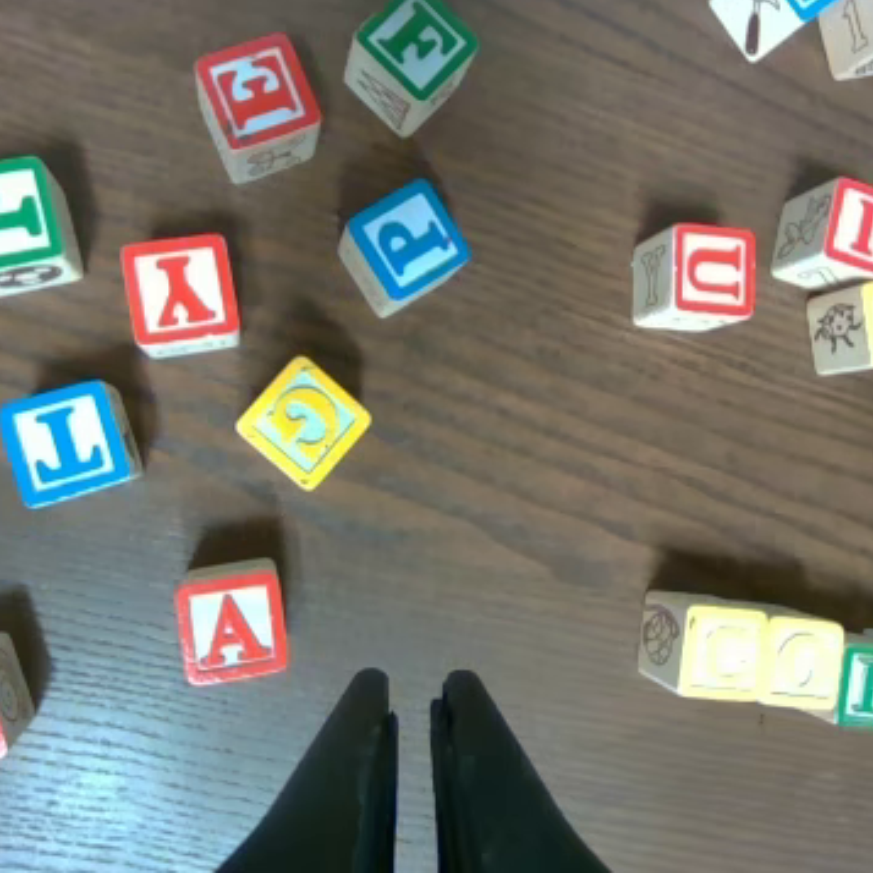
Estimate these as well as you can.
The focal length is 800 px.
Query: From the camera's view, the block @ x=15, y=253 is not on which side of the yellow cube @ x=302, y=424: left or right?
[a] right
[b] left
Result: [a]
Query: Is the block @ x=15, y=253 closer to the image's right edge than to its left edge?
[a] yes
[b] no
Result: [b]
